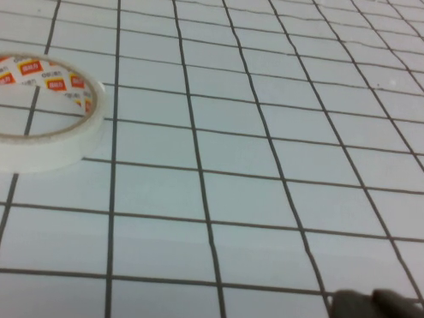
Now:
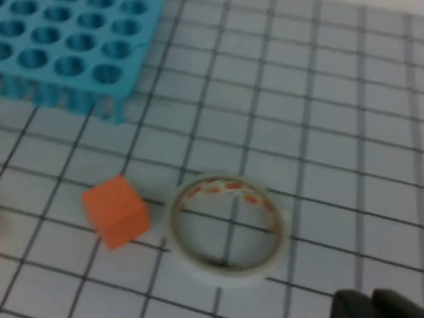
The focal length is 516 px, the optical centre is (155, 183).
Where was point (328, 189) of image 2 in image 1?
[152, 77]
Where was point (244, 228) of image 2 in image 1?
[49, 114]
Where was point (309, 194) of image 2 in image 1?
[130, 81]
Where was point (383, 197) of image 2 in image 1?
[214, 81]
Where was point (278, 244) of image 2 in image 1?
[93, 112]
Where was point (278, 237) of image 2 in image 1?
[93, 107]
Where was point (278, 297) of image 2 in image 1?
[101, 176]
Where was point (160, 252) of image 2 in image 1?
out of view
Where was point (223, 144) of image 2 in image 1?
[18, 42]
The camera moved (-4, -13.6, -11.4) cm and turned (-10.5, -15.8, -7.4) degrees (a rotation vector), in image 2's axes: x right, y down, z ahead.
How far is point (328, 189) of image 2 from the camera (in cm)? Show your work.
In image 1: (152, 77)
Lens distortion: small
Corrected for the turn = (152, 77) rotated by (10.5, 15.8, 7.4) degrees = (324, -24)
Shift in y = -24 - 189 = -213 px
Pixels from centre = -24 - 183 = -207 px
Depth = (focal length · move down - pixels from centre · move ahead) / shift = (516 · (-13.6) - (-207) · (-11.4)) / (-213) = (-7017.6 - 2359.8) / (-213) = -9377.4 / (-213) = 44.0 cm
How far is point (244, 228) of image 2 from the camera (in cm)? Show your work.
In image 1: (49, 114)
Lens distortion: small
Corrected for the turn = (49, 114) rotated by (10.5, 15.8, 7.4) degrees = (208, 11)
Shift in y = 11 - 228 = -217 px
Pixels from centre = 11 - 183 = -172 px
Depth = (focal length · move down - pixels from centre · move ahead) / shift = (516 · (-13.6) - (-172) · (-11.4)) / (-217) = (-7017.6 - 1960.8) / (-217) = -8978.4 / (-217) = 41.4 cm
